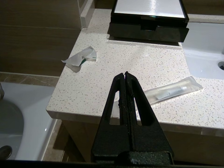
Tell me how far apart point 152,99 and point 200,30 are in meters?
0.426

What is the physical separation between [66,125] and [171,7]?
0.443 metres

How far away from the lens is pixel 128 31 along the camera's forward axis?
0.429 metres

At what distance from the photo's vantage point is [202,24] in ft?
1.831

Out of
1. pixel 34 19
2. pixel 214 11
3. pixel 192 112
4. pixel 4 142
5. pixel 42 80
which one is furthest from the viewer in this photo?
pixel 4 142

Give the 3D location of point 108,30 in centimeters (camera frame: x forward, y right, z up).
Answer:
(49.4, -1.1, 17.3)

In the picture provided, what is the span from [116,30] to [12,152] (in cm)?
86.5

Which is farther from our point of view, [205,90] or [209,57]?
[209,57]

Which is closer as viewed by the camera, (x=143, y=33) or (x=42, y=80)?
(x=143, y=33)

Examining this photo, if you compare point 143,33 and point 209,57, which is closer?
point 143,33

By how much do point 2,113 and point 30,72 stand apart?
0.236m

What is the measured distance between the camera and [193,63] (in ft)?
1.978

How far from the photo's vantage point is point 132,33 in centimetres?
43.3

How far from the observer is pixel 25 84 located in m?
0.670

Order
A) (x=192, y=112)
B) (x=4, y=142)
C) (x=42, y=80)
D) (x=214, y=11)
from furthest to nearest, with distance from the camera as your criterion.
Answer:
1. (x=4, y=142)
2. (x=42, y=80)
3. (x=214, y=11)
4. (x=192, y=112)

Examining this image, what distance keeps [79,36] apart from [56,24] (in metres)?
0.095

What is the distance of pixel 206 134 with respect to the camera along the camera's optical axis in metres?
0.298

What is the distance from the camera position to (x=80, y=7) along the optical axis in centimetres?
46.3

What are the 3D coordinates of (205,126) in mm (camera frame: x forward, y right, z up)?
(287, 178, -81)

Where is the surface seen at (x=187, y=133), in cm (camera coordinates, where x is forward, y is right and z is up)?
(30.4, 15.2, -9.9)

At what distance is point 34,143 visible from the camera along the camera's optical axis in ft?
1.594

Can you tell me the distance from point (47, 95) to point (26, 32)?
0.796 feet

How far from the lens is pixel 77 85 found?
35.0cm
